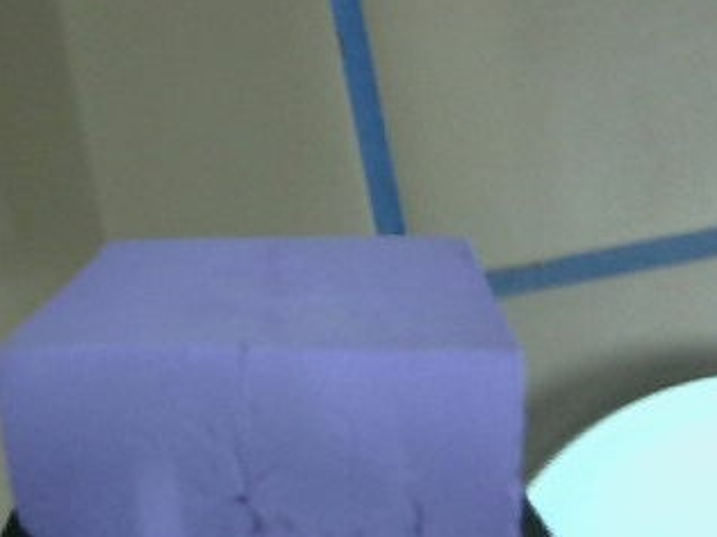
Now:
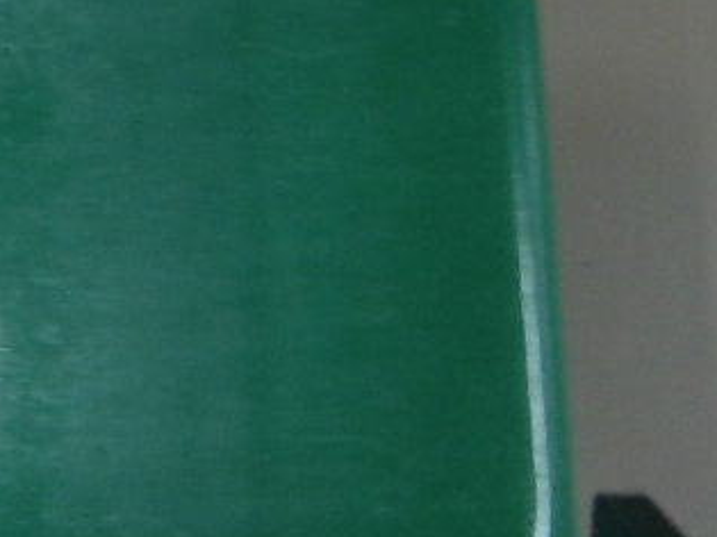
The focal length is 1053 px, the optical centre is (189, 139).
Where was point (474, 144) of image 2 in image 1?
out of view
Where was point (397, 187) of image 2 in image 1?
out of view
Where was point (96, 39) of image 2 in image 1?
out of view
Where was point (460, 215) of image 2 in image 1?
out of view
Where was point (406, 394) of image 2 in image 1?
out of view
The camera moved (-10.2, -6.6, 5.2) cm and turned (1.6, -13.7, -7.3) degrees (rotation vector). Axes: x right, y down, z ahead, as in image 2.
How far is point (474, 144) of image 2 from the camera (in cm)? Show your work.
In image 1: out of view, so can't triangulate
Estimated depth ≈ 24.4 cm
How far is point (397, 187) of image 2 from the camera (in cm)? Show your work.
In image 1: out of view, so can't triangulate
Estimated depth ≈ 24.8 cm
